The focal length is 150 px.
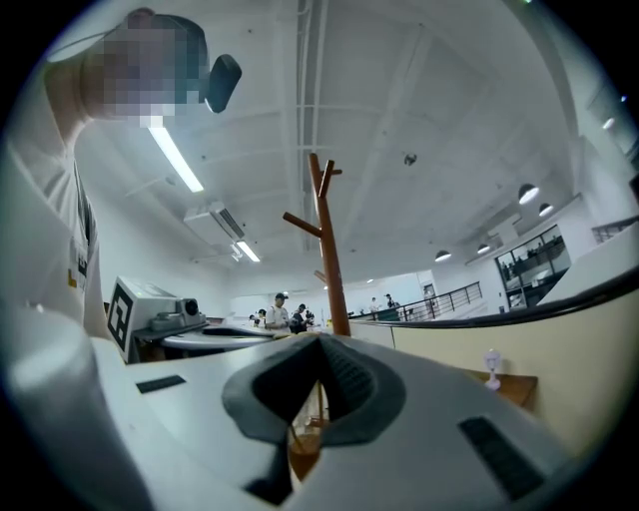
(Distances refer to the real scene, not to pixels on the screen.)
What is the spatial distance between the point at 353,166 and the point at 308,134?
117.5cm

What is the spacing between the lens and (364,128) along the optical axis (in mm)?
1901

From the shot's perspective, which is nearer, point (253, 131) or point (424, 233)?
point (253, 131)

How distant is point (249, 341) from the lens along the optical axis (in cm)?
12.0

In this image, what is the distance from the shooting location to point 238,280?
4.93m

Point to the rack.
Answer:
(328,260)

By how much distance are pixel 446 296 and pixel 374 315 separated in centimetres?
346.8

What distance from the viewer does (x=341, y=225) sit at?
4403mm

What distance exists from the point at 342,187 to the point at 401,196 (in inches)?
63.55

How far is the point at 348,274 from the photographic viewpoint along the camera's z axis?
492.2 cm

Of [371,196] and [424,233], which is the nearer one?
[371,196]

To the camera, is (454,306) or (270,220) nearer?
(270,220)

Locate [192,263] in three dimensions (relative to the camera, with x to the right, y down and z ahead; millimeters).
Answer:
(-3329, 185, 3199)

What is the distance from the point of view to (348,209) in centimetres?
378.9

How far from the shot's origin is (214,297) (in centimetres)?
398.5

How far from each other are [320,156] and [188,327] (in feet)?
9.39

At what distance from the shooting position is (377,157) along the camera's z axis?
2.38 meters

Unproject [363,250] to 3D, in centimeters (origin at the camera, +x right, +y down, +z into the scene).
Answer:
(151.2, -24.0, 516.8)
